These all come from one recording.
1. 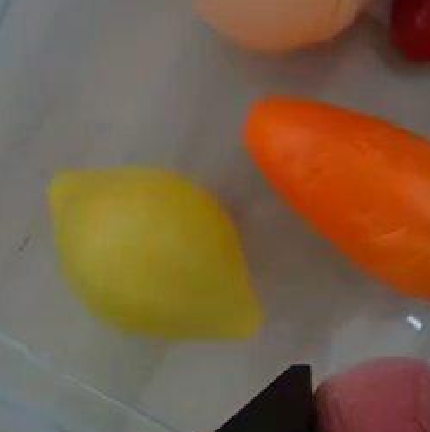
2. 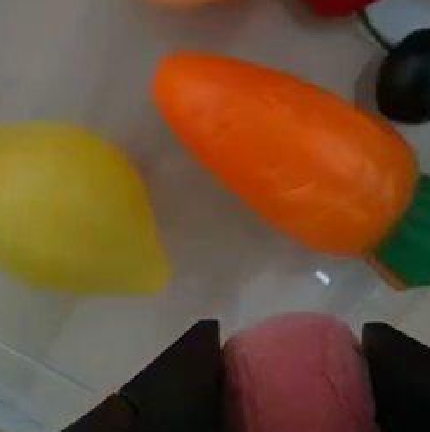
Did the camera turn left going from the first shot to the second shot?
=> no
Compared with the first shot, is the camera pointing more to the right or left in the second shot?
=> right
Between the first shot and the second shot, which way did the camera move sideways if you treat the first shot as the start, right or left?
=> right
